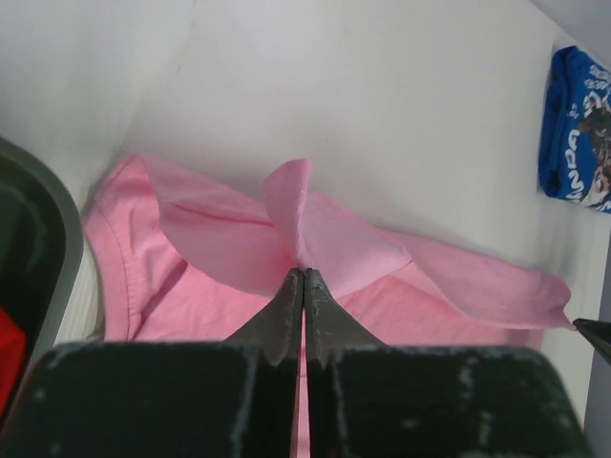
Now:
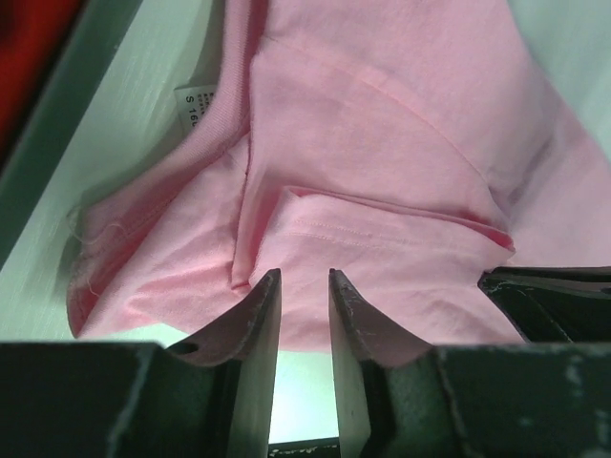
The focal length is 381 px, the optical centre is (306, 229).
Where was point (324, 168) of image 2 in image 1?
hidden
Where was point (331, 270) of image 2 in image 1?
on the gripper
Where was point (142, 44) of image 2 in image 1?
[63, 325]
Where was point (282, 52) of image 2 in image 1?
[140, 303]
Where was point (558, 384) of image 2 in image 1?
on the gripper
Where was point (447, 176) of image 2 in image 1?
hidden
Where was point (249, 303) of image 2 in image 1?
on the gripper
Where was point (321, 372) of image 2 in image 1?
out of view
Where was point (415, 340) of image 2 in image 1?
on the gripper
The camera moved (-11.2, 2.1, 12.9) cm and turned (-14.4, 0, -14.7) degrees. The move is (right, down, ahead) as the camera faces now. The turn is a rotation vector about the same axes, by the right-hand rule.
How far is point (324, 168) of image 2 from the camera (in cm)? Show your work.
Match in image 1: hidden, so can't triangulate
Estimated depth ≈ 17.8 cm
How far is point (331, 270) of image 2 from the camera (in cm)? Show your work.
Match in image 1: it moves with the camera, so can't triangulate
Estimated depth ≈ 14.8 cm
